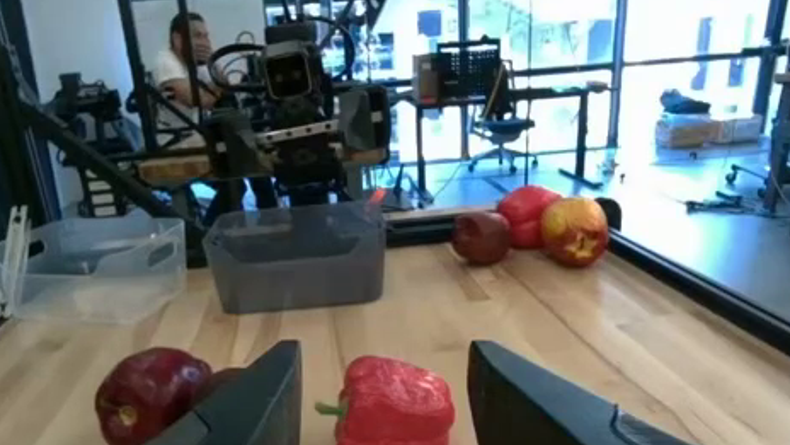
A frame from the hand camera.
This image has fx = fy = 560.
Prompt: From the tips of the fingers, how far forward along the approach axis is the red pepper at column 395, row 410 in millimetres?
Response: 187

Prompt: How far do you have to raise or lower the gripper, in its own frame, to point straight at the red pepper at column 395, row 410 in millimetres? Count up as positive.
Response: -133

